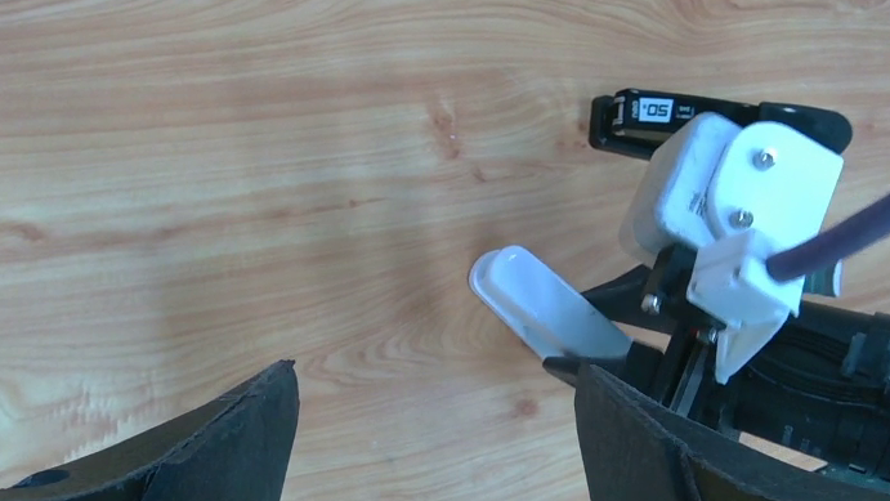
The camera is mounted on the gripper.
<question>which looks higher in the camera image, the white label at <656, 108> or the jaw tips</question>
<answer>The white label at <656, 108> is higher in the camera image.</answer>
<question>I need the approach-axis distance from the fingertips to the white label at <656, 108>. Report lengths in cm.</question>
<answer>The along-axis distance from the fingertips to the white label at <656, 108> works out to 21.2 cm.</answer>
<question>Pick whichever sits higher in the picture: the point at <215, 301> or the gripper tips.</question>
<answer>In the picture, the point at <215, 301> appears higher than the gripper tips.</answer>
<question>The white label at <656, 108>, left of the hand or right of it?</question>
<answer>Measured against the claw, the white label at <656, 108> lies right.</answer>
